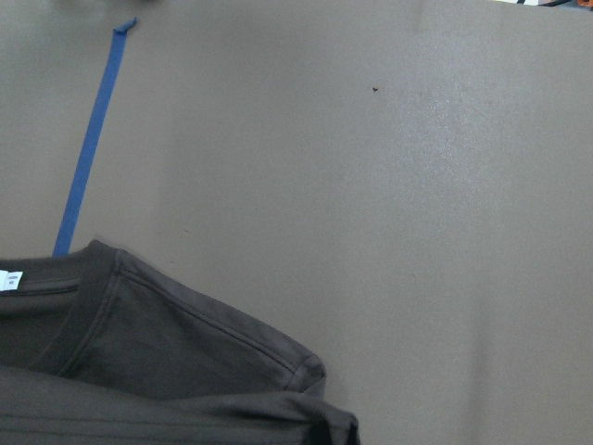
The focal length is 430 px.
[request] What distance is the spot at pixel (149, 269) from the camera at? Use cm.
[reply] Maybe 26.9 cm.
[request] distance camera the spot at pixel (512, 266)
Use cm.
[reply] I'd estimate 26.2 cm.
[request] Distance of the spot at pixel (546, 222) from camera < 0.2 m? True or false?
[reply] false
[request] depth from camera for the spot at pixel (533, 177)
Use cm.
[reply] Close to 27.4 cm.
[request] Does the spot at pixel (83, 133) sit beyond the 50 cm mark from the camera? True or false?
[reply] false
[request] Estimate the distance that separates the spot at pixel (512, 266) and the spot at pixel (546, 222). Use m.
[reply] That's roughly 0.036 m.
